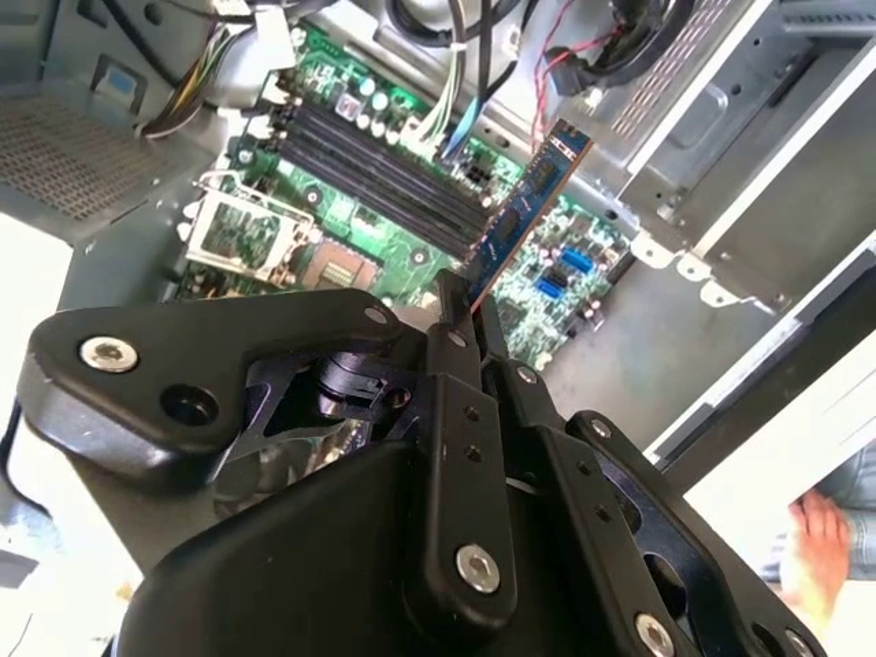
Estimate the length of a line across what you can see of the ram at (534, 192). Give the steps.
True size ≈ 5.1 cm
Edges: (468, 292), (575, 131)
Size in the image = √((575 - 468)² + (292 - 131)²) = 193 px
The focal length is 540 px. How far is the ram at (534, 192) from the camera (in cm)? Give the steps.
Distance = focal length · true size / size in the image = 540 · 5.1 / 193 = 14.3 cm
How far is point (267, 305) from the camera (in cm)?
9.7
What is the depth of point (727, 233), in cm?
28.9
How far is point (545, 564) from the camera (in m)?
0.076
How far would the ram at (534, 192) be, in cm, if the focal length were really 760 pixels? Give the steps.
Distance = focal length · true size / size in the image = 760 · 5.1 / 193 = 20.1 cm
